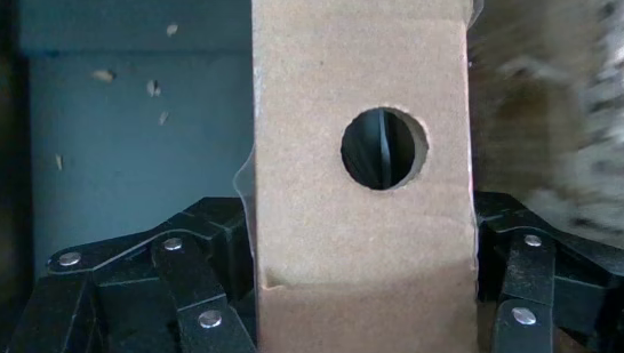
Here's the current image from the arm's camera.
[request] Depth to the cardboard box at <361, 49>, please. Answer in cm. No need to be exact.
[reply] 11
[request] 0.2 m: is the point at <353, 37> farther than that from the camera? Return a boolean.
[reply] false
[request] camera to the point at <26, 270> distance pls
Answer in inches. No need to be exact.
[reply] 13
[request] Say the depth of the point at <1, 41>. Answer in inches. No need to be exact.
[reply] 13
